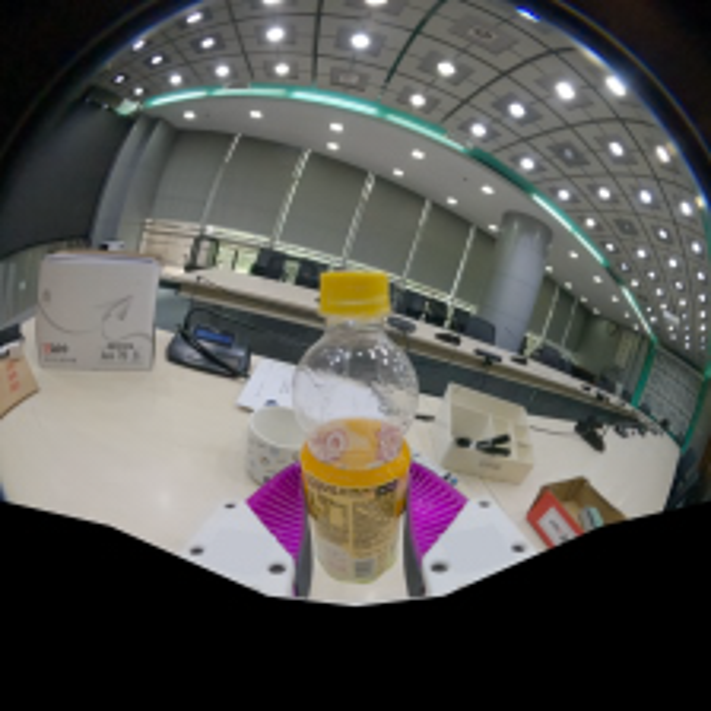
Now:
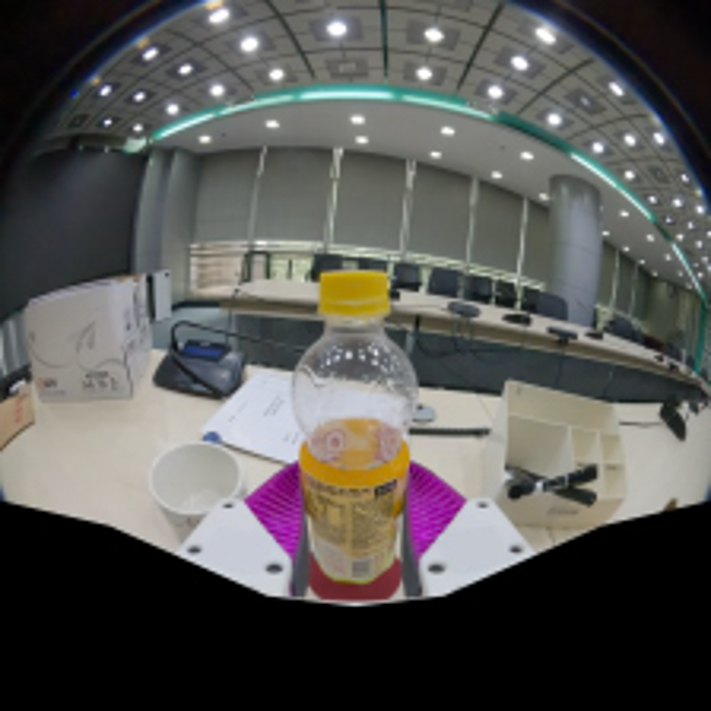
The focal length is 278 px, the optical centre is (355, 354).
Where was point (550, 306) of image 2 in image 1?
[479, 329]
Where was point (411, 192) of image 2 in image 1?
[365, 202]
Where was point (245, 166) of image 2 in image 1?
[215, 150]
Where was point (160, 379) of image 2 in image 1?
[173, 356]
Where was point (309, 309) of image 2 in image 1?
[265, 305]
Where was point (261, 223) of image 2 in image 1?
[217, 209]
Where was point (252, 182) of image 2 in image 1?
[218, 167]
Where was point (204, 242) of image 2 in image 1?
[157, 219]
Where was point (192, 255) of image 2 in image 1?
[145, 230]
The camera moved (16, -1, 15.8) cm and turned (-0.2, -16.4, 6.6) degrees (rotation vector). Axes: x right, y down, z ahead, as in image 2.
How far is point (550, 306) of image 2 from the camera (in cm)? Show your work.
In image 1: (479, 329)
Lens distortion: too large to triangulate
Depth by eye ≈ 266.7 cm
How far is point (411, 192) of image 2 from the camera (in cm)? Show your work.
In image 1: (365, 202)
Lens distortion: too large to triangulate
Depth by eye ≈ 447.0 cm
